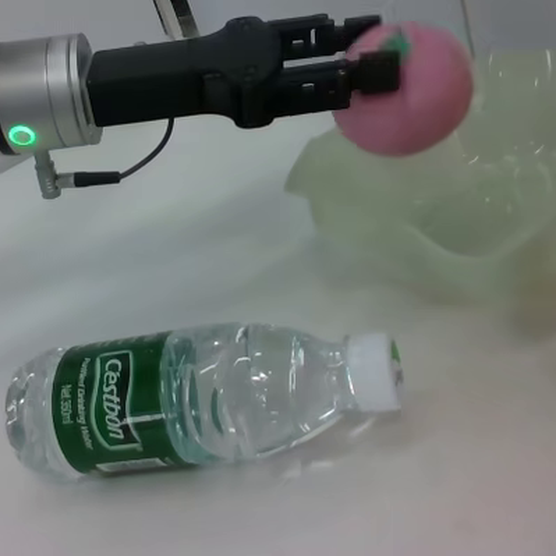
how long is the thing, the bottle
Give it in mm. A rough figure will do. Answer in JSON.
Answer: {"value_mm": 183}
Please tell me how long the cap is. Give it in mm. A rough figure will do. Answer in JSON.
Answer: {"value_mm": 32}
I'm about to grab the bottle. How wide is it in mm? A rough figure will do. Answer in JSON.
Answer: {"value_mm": 59}
